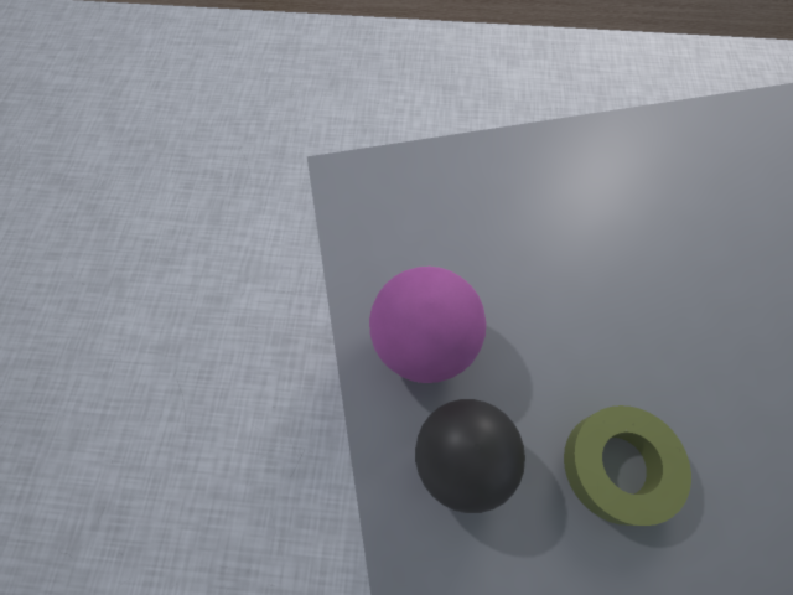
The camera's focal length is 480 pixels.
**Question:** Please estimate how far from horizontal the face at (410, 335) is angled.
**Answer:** 37°.

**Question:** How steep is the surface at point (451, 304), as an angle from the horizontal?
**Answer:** 20°.

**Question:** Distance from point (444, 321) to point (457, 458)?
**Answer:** 6.6 centimeters.

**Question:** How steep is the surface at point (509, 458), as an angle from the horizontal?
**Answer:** 37°.

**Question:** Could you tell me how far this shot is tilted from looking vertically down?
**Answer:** 25°.

